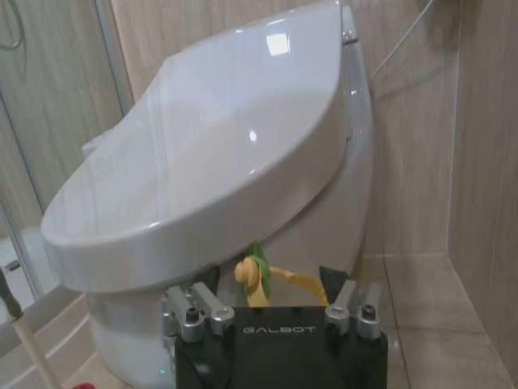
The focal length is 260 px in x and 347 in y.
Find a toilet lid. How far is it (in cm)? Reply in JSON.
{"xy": [227, 95], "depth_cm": 38.7}
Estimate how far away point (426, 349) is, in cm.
57.4
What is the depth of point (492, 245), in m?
0.595
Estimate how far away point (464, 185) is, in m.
0.713
